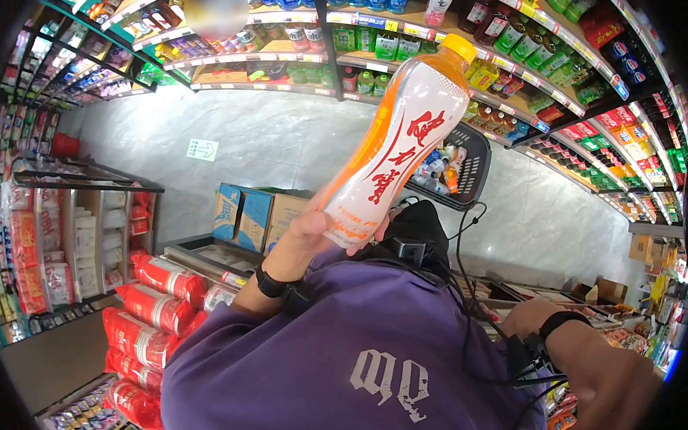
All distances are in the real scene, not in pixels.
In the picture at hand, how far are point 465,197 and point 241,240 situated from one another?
0.995m

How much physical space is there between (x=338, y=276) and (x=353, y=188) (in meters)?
0.208

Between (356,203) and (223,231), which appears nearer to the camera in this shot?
(356,203)

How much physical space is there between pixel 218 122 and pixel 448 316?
62.58 inches

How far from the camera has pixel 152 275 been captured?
494mm

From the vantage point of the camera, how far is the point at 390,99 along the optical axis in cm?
16.9

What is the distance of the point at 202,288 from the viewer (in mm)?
561

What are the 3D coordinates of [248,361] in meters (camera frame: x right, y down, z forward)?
(-0.098, 0.153, 0.201)

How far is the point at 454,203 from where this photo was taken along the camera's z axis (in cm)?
98.2

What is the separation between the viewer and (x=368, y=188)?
203 millimetres

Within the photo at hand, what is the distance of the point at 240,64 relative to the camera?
120.4 centimetres

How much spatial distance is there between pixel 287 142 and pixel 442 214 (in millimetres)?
1069

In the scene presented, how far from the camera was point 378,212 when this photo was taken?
0.221 metres

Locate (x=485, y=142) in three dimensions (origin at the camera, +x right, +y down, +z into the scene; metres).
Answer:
(0.655, -0.334, 0.934)

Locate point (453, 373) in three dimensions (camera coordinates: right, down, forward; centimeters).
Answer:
(13.3, 19.0, 21.9)

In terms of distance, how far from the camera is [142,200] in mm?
1199

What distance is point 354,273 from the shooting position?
1.222 ft

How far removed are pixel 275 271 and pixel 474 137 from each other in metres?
1.064

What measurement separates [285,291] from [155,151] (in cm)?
184.0
